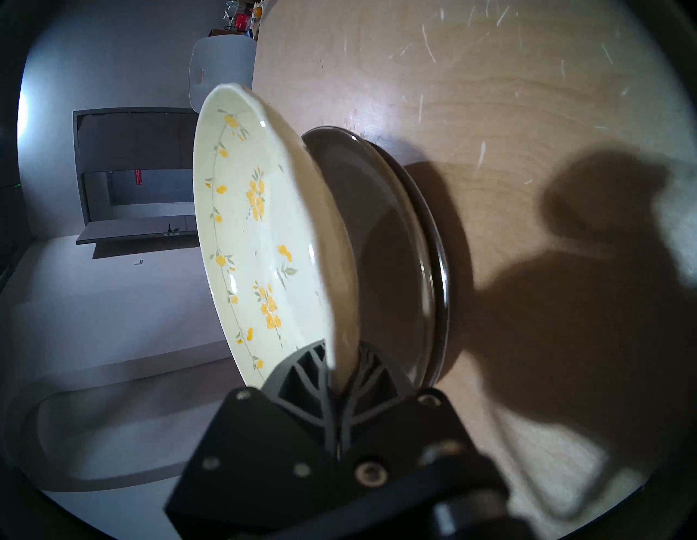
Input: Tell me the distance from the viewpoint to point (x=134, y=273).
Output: 2.461 m.
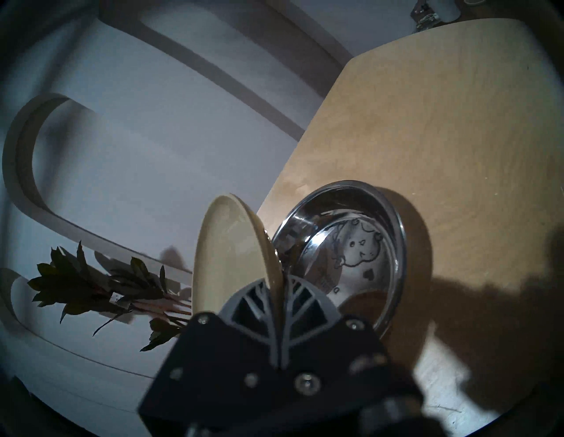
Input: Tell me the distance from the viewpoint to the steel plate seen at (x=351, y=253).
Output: 0.229 m.
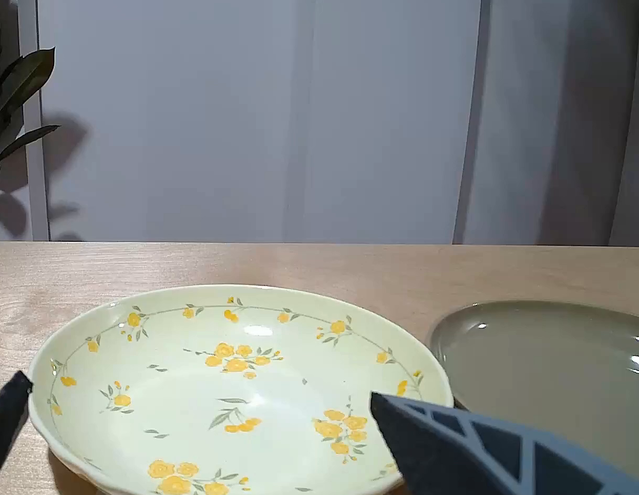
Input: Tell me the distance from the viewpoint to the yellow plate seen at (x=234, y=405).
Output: 0.237 m.
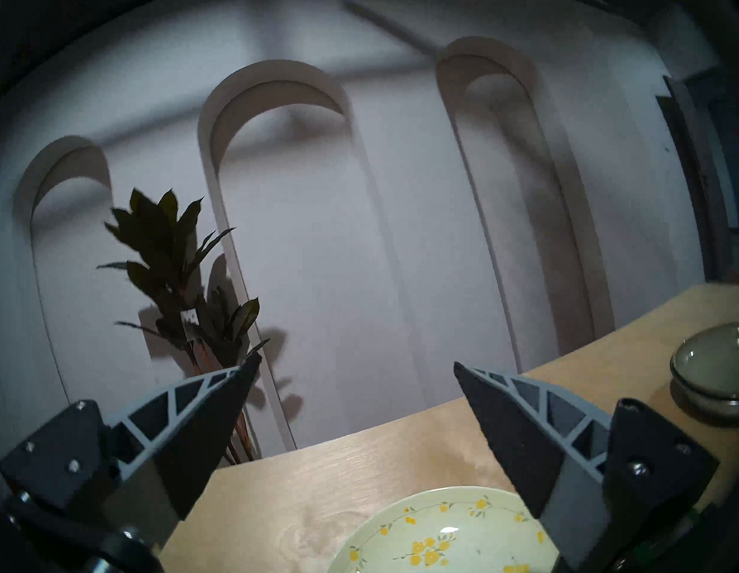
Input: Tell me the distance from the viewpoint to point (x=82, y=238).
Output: 1.308 m.
